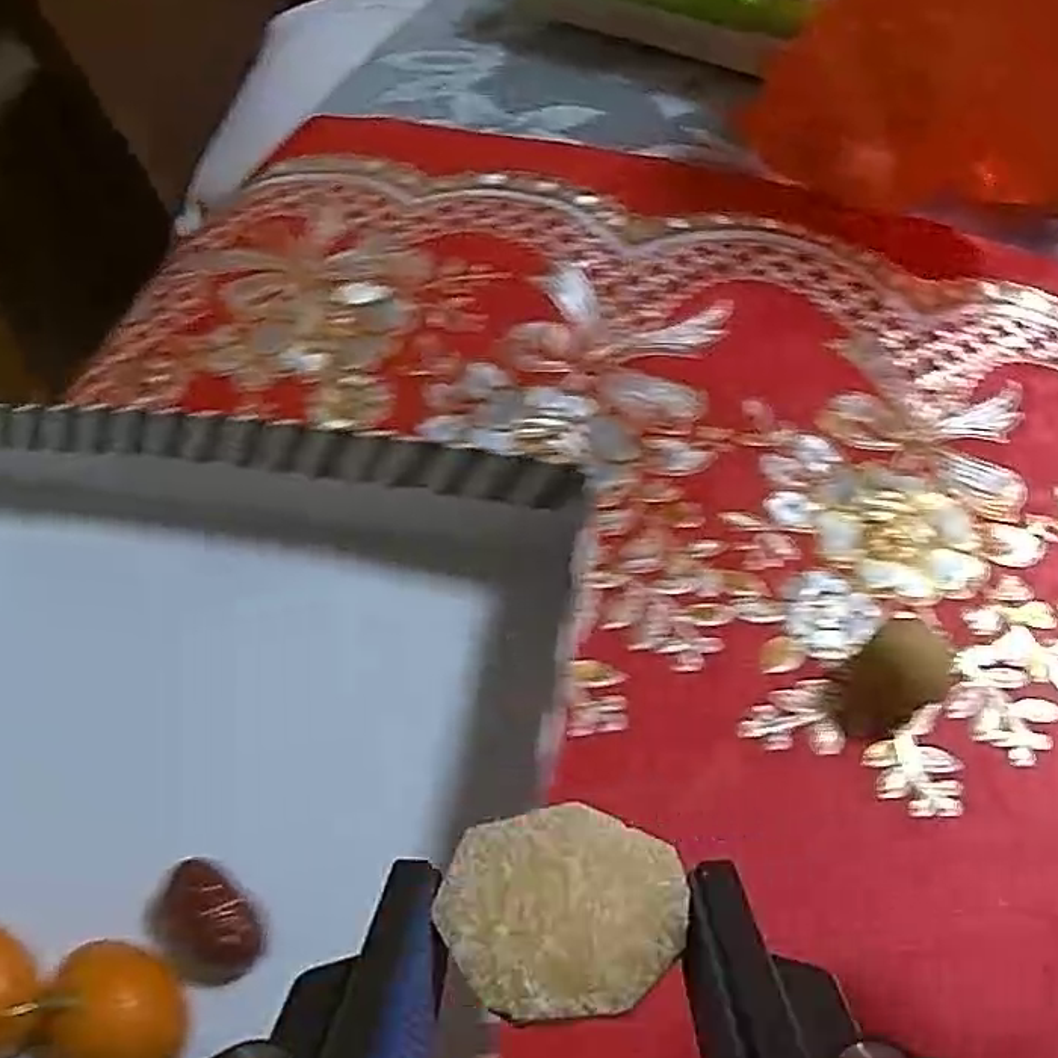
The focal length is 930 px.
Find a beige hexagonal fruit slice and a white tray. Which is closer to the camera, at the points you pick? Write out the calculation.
Beige hexagonal fruit slice: at (556, 945), depth ≈ 10.8 cm
White tray: at (212, 688), depth ≈ 23.4 cm
Depths: 10.8 < 23.4
Closer: beige hexagonal fruit slice
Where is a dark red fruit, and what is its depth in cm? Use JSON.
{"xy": [212, 913], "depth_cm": 19.1}
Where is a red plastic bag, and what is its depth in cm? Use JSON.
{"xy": [1010, 24], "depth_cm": 25.4}
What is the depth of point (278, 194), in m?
0.340
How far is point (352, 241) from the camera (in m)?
0.325
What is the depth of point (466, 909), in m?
0.110
